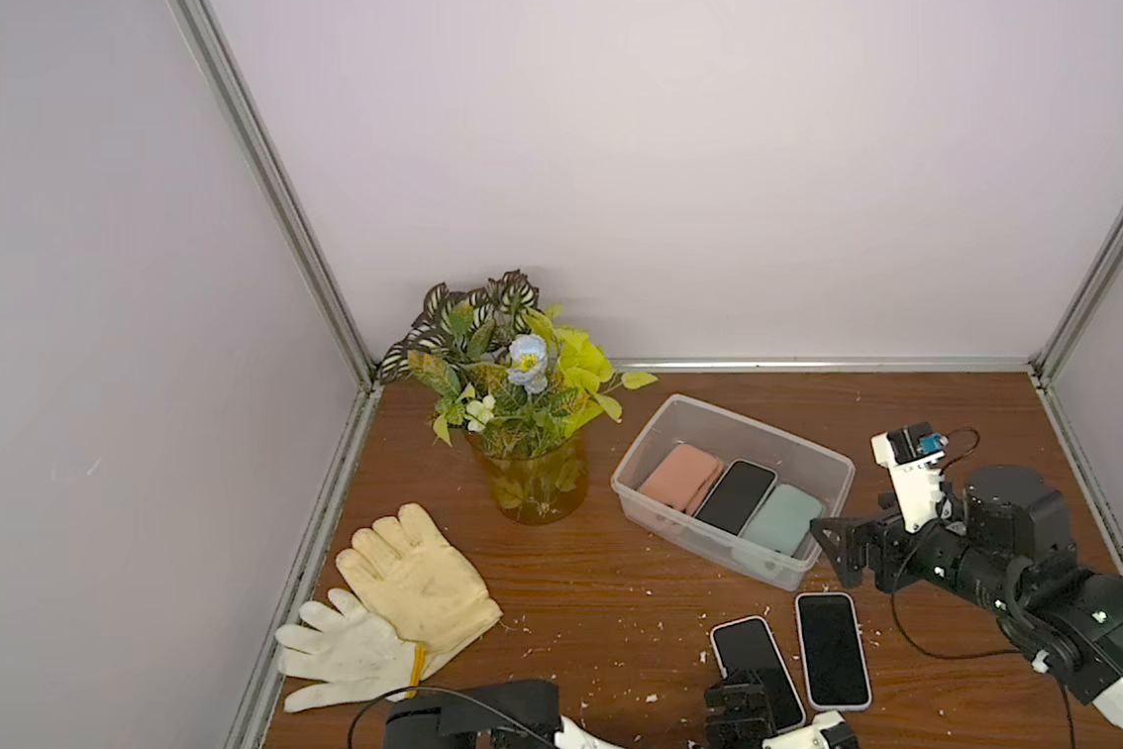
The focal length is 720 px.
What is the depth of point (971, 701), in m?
0.870
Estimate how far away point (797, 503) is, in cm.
104.7
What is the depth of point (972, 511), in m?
0.542
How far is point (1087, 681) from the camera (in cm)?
49.4
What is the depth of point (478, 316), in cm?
97.0
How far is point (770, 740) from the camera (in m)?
0.730
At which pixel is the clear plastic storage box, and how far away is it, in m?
(748, 497), 1.048 m
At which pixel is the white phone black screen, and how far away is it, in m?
(830, 628), 0.918 m
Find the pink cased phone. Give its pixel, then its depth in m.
(683, 480), 1.066 m
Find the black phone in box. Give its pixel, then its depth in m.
(733, 503), 1.046 m
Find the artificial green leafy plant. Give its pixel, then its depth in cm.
(512, 376), 87.1 cm
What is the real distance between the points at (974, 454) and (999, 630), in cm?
14.7
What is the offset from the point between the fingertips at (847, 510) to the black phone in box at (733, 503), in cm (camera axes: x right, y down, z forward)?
-8.6, 2.5, 31.7
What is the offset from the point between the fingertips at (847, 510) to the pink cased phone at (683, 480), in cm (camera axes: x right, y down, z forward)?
-15.7, -0.8, 33.6
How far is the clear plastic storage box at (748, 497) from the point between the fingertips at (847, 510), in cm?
32.5
